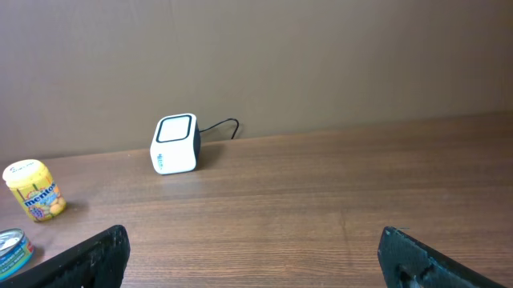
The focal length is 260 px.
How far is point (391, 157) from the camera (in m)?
0.47
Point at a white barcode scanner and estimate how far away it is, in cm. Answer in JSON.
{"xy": [177, 140], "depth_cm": 52.3}
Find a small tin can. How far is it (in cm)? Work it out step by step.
Position in the image: (17, 248)
Endpoints: (17, 229), (17, 269)
Span in the image = 269 - 229 = 40 px
Actual span ~ 5.7 cm
Distance from the camera = focal length * actual span / span in the image = 260 * 5.7 / 40 = 37.0 cm
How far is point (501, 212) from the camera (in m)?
0.32
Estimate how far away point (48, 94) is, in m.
0.66
